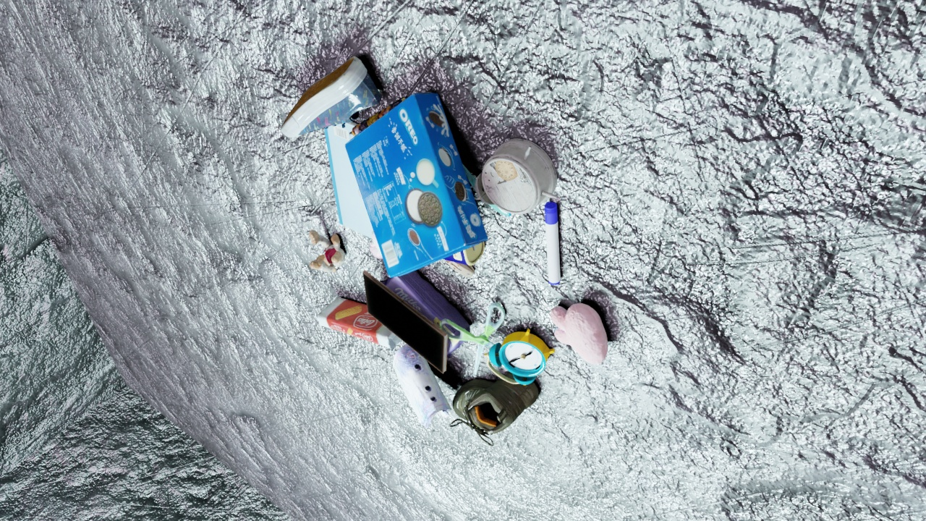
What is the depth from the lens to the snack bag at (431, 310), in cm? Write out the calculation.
Opposite edges: (394, 277), (459, 347)
Actual size across the line of sight ≈ 18.5 cm
Size in the image = √((459 − 394)² + (347 − 277)²) = 96 px
Focal length ≈ 660 px
Depth = focal length × actual size ÷ size in the image = 660 × 18.5 ÷ 96 = 127.2 cm
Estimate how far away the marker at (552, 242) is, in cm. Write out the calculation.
Opposite edges: (550, 201), (554, 285)
Actual size across the line of sight ≈ 12.8 cm
Size in the image = √((554 − 550)² + (285 − 201)²) = 84 px
Depth = focal length × actual size ÷ size in the image = 660 × 12.8 ÷ 84 = 100.6 cm
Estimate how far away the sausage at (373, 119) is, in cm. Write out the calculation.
Opposite edges: (350, 133), (401, 98)
Actual size across the line of sight ≈ 10.0 cm
Size in the image = √((401 − 350)² + (133 − 98)²) = 62 px
Depth = focal length × actual size ÷ size in the image = 660 × 10.0 ÷ 62 = 106.5 cm
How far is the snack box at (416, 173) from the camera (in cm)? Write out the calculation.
Opposite edges: (394, 106), (446, 259)
Actual size across the line of sight ≈ 25.1 cm
Size in the image = √((446 − 394)² + (259 − 106)²) = 162 px
Depth = focal length × actual size ÷ size in the image = 660 × 25.1 ÷ 162 = 102.3 cm
